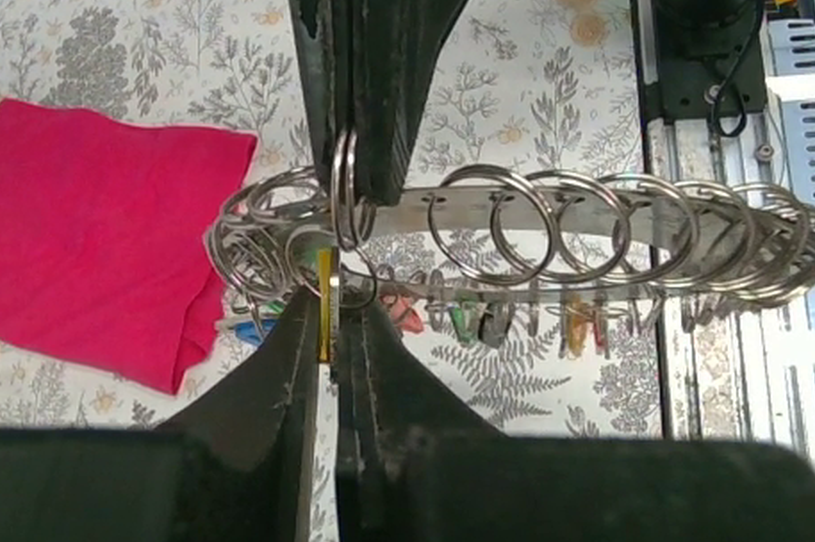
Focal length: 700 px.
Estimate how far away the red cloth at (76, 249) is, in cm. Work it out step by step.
Physical size: about 21.6 cm
Opposite edges: (44, 354), (115, 122)
Size in the image = sqrt((115 - 44)^2 + (354 - 122)^2) = 243 px
Depth = focal length * physical size / size in the image = 700 * 21.6 / 243 = 62.2 cm
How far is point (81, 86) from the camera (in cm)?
68.1
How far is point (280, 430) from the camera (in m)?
0.07
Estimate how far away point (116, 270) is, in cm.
59.2
